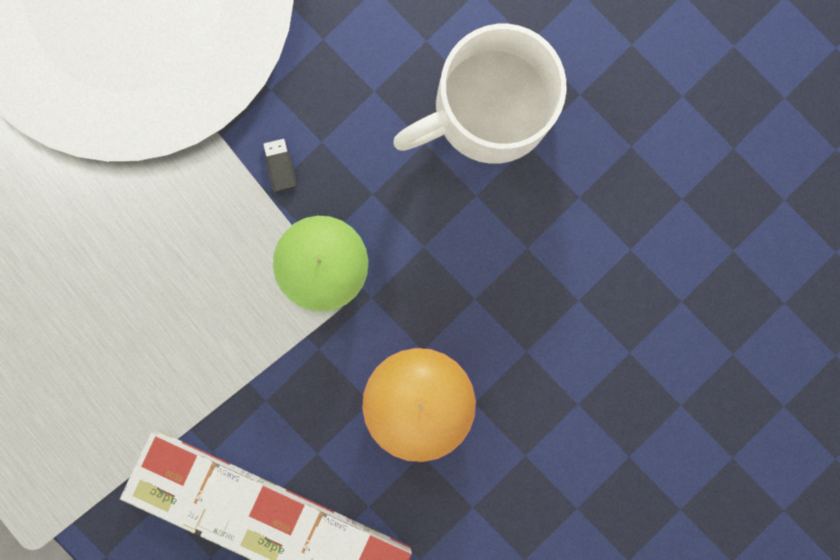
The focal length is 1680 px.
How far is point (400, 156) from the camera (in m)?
1.146
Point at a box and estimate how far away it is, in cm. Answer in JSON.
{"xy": [246, 509], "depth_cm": 109.1}
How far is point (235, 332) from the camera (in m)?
1.137
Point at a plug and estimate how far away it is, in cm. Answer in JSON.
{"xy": [279, 166], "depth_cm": 113.4}
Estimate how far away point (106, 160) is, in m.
1.117
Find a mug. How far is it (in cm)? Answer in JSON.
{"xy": [494, 95], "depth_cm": 114.5}
